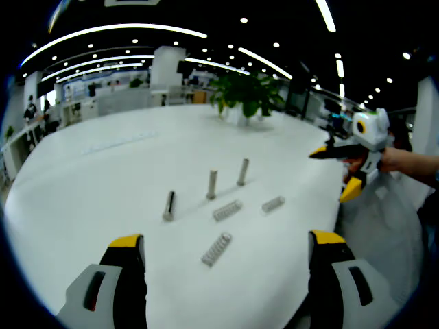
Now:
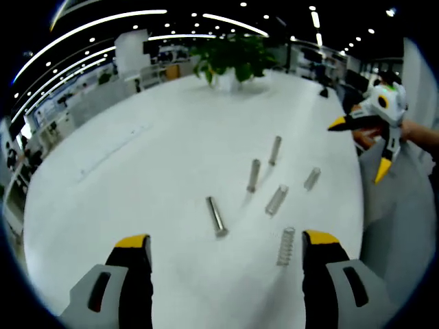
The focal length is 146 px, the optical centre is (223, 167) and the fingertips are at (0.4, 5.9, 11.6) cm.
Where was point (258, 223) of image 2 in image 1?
[202, 222]
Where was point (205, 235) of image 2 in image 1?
[157, 217]
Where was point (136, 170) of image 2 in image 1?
[131, 161]
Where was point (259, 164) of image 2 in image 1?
[216, 172]
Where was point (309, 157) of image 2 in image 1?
[280, 188]
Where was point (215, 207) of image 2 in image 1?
[174, 200]
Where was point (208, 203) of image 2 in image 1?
[170, 196]
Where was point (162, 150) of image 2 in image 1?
[158, 153]
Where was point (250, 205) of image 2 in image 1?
[202, 208]
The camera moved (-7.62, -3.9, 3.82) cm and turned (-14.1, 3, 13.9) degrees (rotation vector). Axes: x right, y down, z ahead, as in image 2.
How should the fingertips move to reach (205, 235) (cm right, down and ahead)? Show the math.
Same point in image 1: (157, 217)
Lens distortion: too large to triangulate
Estimated depth ≈ 17.5 cm
Right of the camera ≈ -2.4 cm
Down from the camera ≈ 8.8 cm
From the fingertips = (right, down, depth) - fingertips = (-2.4, 8.8, 17.5) - (0.4, 5.9, 11.6) = (-2.8, 2.9, 5.9) cm
Would closing now pinch that exact spot? no
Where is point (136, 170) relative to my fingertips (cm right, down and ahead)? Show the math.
Same point in image 1: (131, 161)
Lens distortion: too large to triangulate
Estimated depth ≈ 26.0 cm
Right of the camera ≈ -17.7 cm
Down from the camera ≈ 0.5 cm
From the fingertips = (right, down, depth) - fingertips = (-17.7, 0.5, 26.0) - (0.4, 5.9, 11.6) = (-18.1, -5.4, 14.4) cm
Would closing now pinch that exact spot? no
